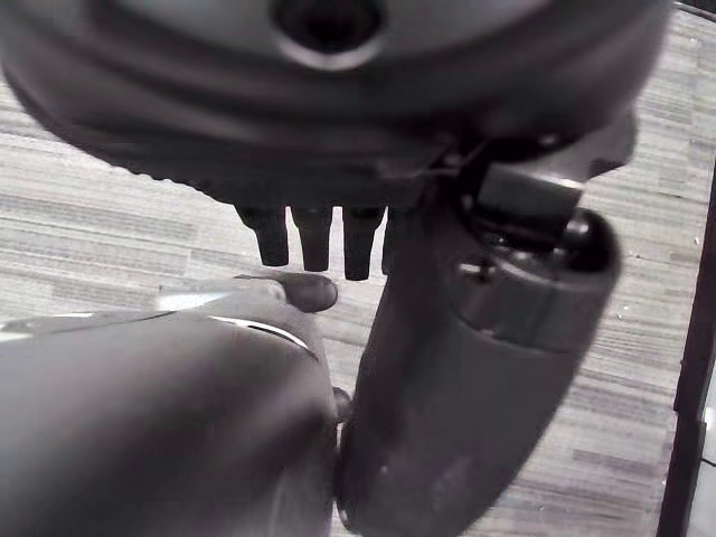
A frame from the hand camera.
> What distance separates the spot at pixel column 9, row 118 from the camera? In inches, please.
It's about 23.1 in away.
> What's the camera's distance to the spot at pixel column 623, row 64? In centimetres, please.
4.4 cm, roughly.
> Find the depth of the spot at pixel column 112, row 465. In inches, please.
Estimated at 2.5 in.
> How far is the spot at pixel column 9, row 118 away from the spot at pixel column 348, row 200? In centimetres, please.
Looks like 85.9 cm.
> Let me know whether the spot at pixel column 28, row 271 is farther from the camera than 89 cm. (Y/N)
N
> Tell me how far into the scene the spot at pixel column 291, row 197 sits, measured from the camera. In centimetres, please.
The camera is 7.0 cm from the spot at pixel column 291, row 197.
